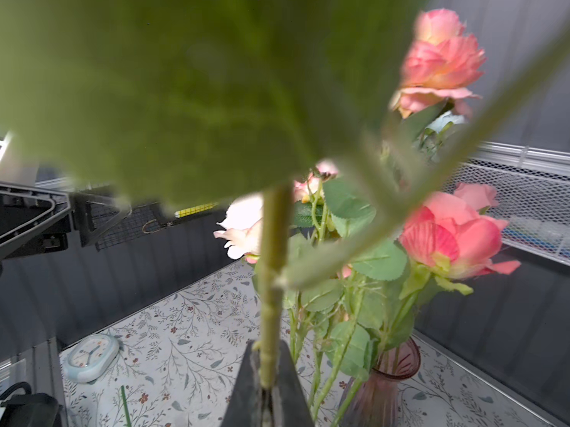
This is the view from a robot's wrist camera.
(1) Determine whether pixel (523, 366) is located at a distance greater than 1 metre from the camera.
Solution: no
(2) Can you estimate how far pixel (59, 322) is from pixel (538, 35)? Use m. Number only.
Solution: 1.145
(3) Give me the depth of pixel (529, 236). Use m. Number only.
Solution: 0.431
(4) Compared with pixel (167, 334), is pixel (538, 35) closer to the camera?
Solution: yes
